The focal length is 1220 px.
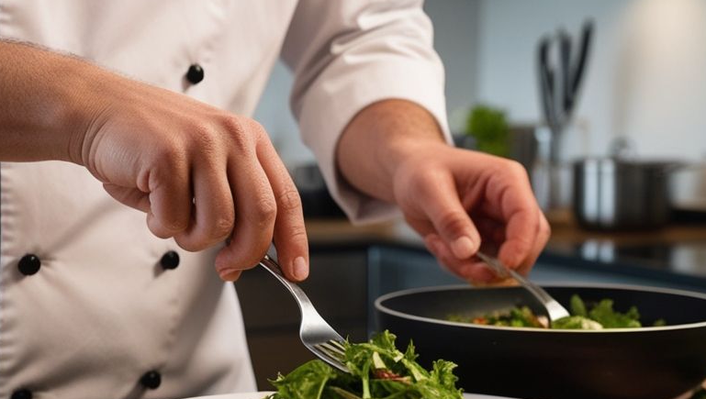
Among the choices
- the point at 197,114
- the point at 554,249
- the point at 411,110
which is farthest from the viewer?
the point at 554,249

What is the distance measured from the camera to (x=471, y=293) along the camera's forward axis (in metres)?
1.29

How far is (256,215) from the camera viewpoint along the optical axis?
810mm

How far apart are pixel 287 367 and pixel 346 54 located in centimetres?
130

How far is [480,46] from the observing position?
4099 mm

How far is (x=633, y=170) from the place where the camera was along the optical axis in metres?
2.93

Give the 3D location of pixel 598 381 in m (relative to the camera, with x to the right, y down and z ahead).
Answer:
(0.20, 0.15, 1.02)

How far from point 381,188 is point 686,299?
375 millimetres

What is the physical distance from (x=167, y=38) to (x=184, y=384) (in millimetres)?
376

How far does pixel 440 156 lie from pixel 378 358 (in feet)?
1.69

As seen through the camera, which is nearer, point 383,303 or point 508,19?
point 383,303

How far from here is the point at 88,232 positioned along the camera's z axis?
48.2 inches

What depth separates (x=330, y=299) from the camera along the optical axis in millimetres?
2906

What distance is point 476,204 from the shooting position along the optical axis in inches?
52.3

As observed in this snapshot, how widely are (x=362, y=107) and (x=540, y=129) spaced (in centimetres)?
224

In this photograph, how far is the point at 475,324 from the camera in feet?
3.56

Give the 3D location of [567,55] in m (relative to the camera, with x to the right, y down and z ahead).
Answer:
(0.61, -0.41, 3.52)

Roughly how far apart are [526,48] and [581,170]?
0.97 meters

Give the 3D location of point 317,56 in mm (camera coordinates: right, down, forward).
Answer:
(-47, -185, 1579)

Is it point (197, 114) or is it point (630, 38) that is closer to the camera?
point (197, 114)

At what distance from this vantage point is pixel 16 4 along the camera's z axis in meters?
1.15

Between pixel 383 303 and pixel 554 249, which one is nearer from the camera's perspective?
pixel 383 303

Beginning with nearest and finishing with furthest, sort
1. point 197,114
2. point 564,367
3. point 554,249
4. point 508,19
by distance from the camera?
point 197,114
point 564,367
point 554,249
point 508,19
